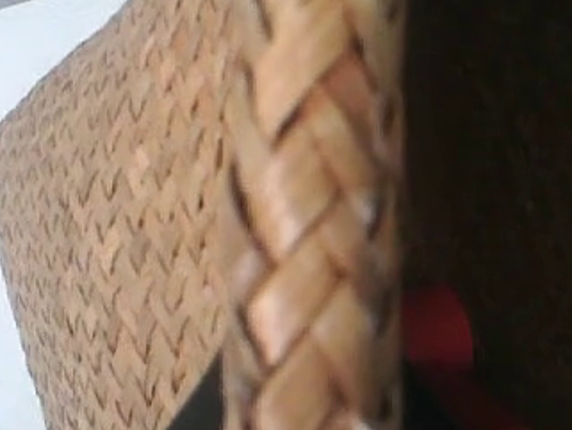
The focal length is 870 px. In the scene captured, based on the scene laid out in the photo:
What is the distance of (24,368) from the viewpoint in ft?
1.481

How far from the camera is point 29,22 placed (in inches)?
27.07

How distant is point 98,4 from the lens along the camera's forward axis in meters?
0.711

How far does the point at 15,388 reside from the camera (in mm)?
443
